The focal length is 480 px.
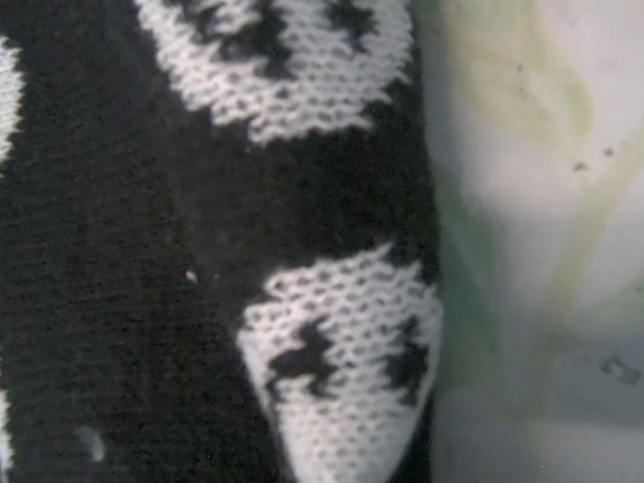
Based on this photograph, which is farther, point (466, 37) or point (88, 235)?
point (88, 235)

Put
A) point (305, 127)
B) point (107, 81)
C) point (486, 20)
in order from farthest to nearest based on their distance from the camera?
point (107, 81) > point (486, 20) > point (305, 127)

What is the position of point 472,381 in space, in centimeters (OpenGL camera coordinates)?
(3.2, -2.7, -10.3)

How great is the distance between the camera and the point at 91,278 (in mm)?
125

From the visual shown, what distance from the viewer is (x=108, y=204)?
124mm

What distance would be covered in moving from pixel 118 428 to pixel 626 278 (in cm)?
11.3

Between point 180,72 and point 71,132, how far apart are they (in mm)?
65

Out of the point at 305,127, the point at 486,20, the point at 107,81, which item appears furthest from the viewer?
the point at 107,81

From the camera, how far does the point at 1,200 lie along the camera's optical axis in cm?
13.9

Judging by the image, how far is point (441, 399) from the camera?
0.351 feet

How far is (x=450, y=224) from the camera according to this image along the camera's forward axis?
10.4 centimetres

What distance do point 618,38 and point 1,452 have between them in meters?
0.173

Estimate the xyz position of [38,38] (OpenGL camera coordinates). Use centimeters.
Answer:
(-8.1, 5.5, -13.3)

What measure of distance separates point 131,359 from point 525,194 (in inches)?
3.81

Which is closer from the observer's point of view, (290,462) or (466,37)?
(290,462)

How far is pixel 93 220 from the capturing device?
4.93 inches

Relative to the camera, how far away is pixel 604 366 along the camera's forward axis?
0.296ft

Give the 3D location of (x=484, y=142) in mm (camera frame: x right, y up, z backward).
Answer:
(34, 20, -99)

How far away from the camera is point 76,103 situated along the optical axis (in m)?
0.127

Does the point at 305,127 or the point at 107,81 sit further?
the point at 107,81

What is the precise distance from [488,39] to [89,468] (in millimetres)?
129

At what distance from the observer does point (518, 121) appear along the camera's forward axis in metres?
0.095

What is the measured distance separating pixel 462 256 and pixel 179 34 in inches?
2.73
